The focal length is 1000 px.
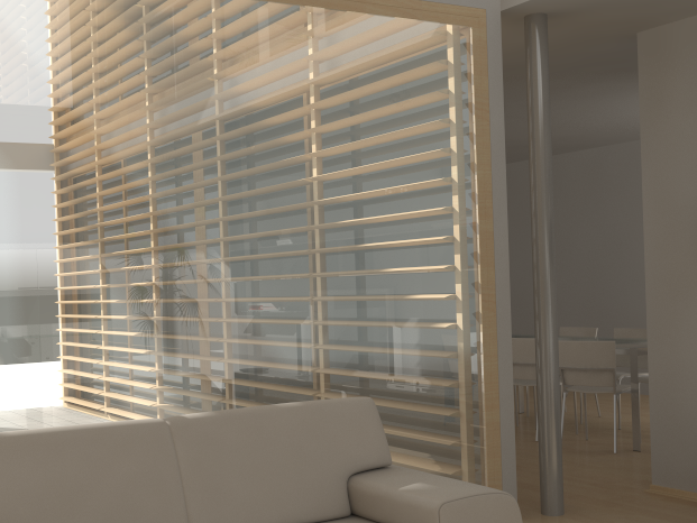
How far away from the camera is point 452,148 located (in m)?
5.18

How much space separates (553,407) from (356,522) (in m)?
2.15

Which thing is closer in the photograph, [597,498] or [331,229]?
[331,229]

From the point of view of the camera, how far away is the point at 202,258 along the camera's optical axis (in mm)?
4367

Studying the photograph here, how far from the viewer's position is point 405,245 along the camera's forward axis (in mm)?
4987

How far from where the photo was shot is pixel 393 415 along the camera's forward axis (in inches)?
193

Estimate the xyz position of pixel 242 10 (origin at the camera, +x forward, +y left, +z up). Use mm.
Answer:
(4530, 480, 1137)

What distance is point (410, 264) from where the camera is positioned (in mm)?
4999

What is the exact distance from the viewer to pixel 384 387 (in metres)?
4.88

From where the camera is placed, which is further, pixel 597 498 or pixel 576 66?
pixel 576 66

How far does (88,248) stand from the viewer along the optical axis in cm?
408

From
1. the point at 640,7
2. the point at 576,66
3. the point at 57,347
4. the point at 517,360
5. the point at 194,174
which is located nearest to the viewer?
the point at 57,347

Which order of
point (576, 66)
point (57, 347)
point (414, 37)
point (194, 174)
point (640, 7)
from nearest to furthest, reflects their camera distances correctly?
point (57, 347) < point (194, 174) < point (414, 37) < point (640, 7) < point (576, 66)

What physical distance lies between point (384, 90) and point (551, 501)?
2361 millimetres

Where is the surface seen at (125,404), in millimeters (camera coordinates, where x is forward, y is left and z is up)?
(4140, 944, -605)

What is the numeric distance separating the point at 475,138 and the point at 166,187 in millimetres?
1772

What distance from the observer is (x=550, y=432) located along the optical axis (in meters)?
5.42

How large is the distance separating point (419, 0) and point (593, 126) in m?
5.00

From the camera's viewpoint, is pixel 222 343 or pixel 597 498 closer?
pixel 222 343

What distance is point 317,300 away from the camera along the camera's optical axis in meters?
4.69

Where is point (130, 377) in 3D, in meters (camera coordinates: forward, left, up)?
(4.16, 0.92, -0.49)

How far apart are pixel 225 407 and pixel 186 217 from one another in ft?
2.84

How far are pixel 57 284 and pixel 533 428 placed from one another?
5.54m
